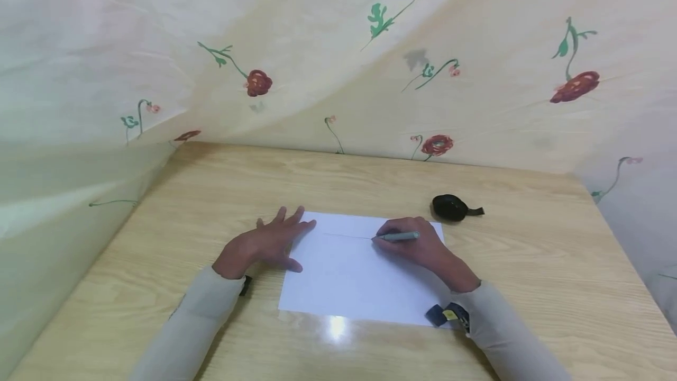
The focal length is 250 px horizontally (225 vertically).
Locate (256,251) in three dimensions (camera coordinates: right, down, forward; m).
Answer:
(-0.113, 0.104, 0.384)

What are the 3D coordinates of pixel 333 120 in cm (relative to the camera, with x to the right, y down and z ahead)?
(0.8, -18.5, 59.8)

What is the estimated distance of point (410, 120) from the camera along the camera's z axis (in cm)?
56.3

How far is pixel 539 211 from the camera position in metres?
0.54

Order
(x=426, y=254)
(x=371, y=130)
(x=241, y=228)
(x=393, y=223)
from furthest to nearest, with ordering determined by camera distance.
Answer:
1. (x=371, y=130)
2. (x=241, y=228)
3. (x=393, y=223)
4. (x=426, y=254)

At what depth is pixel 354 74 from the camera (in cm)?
49.0

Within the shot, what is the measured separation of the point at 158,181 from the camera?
23.57 inches

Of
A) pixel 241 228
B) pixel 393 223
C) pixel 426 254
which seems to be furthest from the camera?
pixel 241 228

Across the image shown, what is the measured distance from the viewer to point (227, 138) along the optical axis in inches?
26.49

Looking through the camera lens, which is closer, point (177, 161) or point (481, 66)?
point (481, 66)

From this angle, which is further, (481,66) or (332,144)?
(332,144)

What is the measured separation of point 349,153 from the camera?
662mm

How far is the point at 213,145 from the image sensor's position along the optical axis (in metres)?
0.69

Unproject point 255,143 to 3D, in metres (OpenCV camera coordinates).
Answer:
(-0.204, -0.144, 0.690)

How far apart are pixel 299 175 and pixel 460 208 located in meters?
0.36

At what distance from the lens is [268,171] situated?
0.62m

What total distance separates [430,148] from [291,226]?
1.302 feet

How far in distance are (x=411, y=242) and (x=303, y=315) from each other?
0.22m

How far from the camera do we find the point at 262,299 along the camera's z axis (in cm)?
43.2

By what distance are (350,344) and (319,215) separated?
0.26m

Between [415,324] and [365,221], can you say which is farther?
[365,221]

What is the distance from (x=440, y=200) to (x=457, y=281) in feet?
0.71

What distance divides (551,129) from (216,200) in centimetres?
73.2
